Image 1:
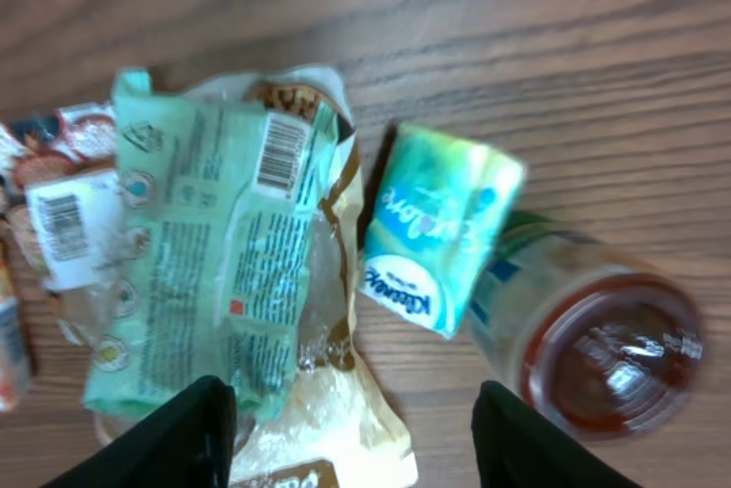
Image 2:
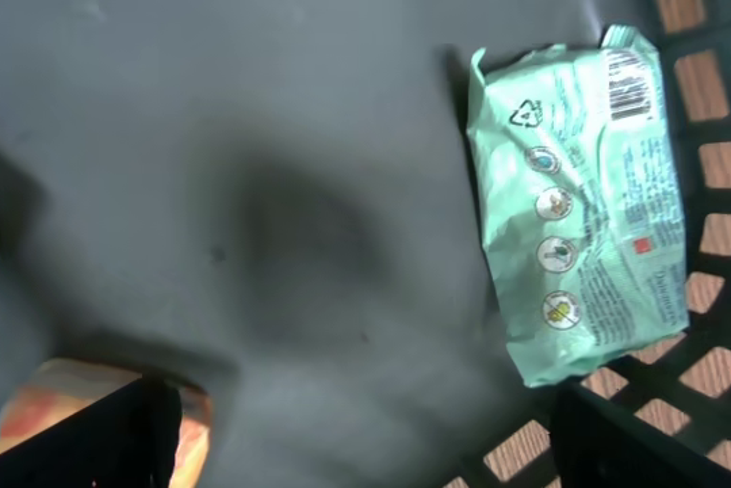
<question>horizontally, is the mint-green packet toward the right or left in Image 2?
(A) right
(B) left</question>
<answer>(A)</answer>
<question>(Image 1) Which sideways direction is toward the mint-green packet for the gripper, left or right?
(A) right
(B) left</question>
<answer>(B)</answer>
